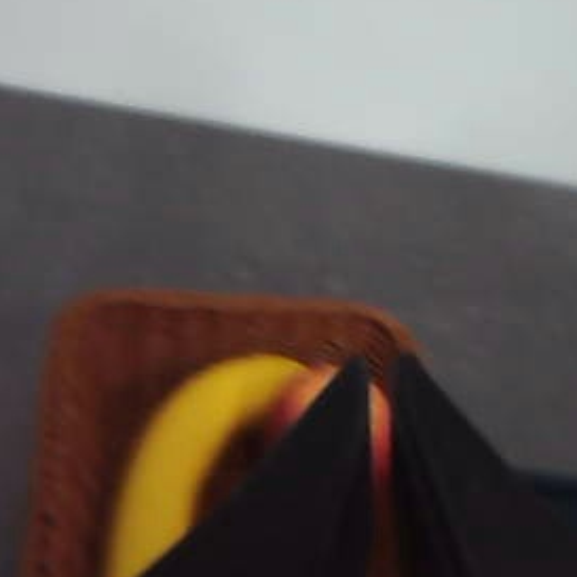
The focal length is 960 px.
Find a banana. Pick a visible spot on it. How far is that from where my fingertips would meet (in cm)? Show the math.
Where the fingertips would meet: at (389, 385), depth ≈ 12.3 cm
Banana: at (231, 396), depth ≈ 49.3 cm
Ahead = object depth − fingertip depth = 49.3 − 12.3 = 37.0 cm
Right of the fingertips ≈ -7.8 cm
Down from the fingertips ≈ 9.4 cm
Straight-line distance = √(ahead² + right² + down²) = √(37.0² + (-7.8)² + 9.4²) = 39.0 cm
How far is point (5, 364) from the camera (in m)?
0.541
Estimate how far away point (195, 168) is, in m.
0.762
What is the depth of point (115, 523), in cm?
42.6
